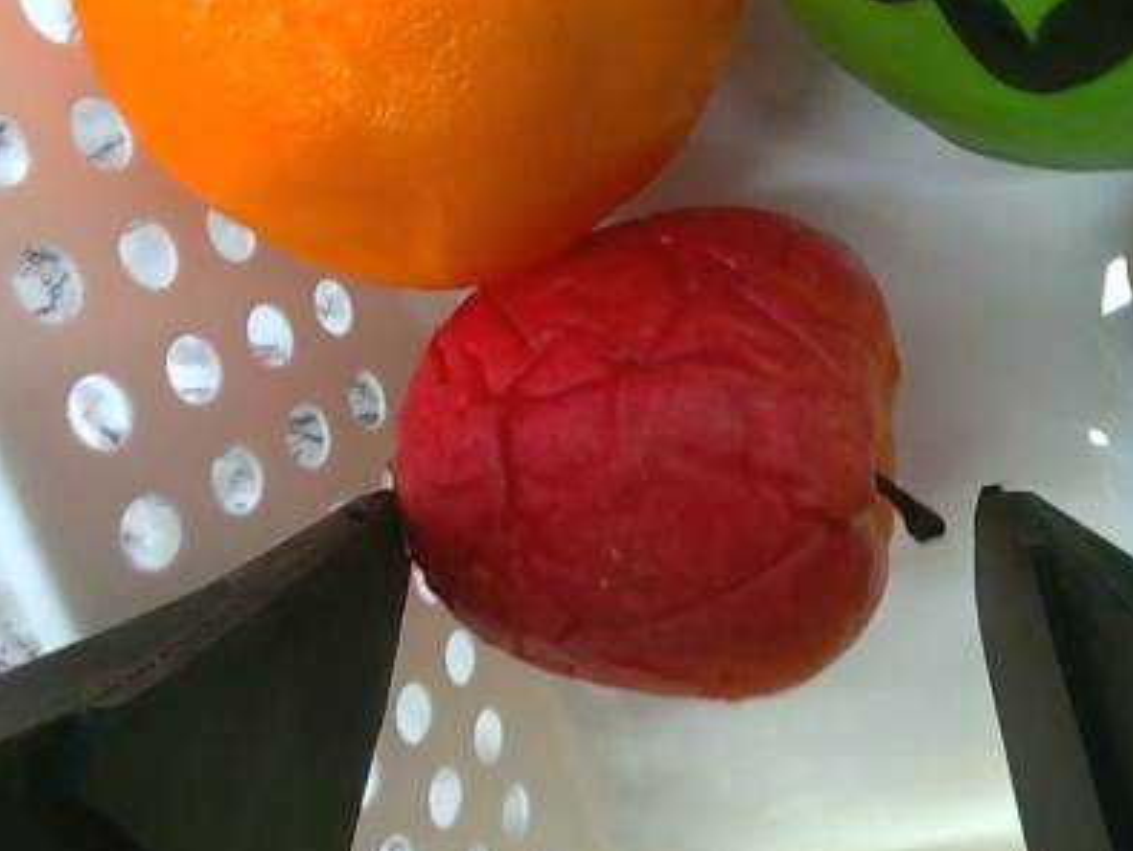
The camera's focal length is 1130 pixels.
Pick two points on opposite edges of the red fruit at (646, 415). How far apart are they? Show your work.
Physical span ≈ 5.7 cm
Edge pixels: (636, 688), (654, 217)
Span in pixels = √((654 - 636)² + (688 - 217)²) = 471 px
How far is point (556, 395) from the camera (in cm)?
12.8
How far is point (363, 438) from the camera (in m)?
0.168
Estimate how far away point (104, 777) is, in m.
0.077
